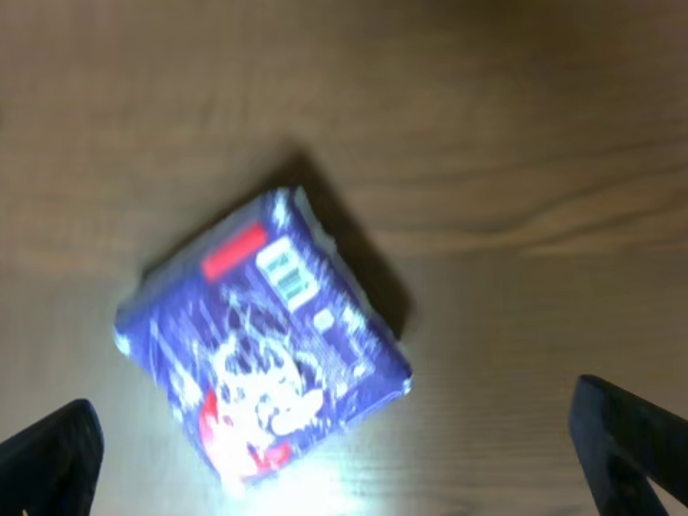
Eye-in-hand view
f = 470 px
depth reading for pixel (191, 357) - 238 mm
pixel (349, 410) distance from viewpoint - 252 mm
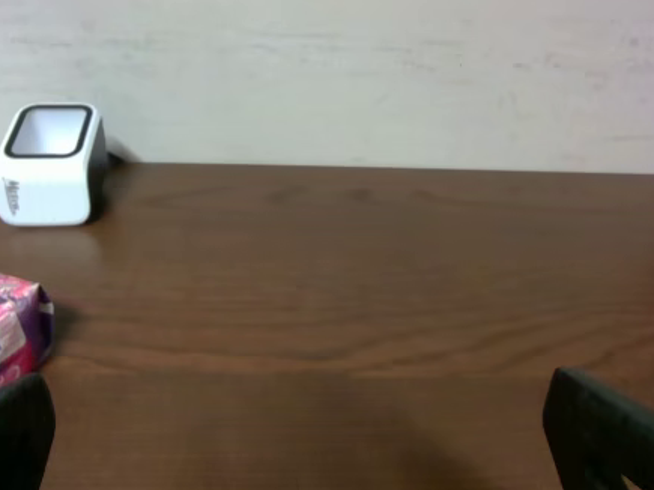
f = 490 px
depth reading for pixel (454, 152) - 637 mm
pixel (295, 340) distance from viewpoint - 349 mm
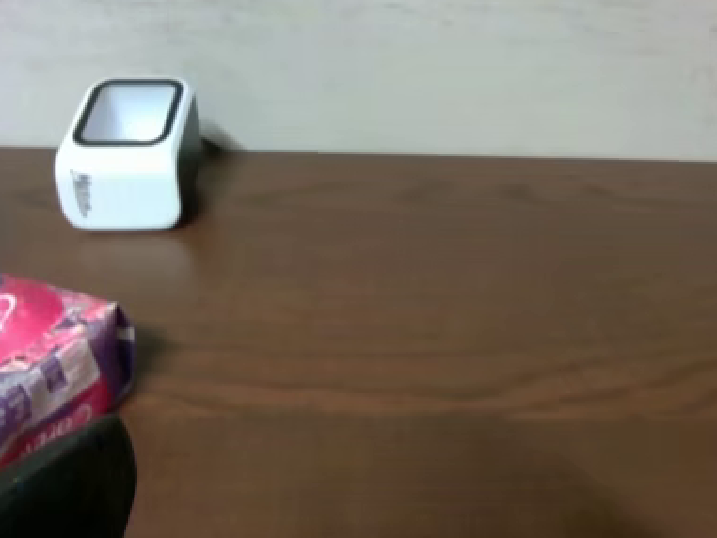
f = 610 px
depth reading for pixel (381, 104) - 594 mm
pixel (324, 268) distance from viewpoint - 445 mm
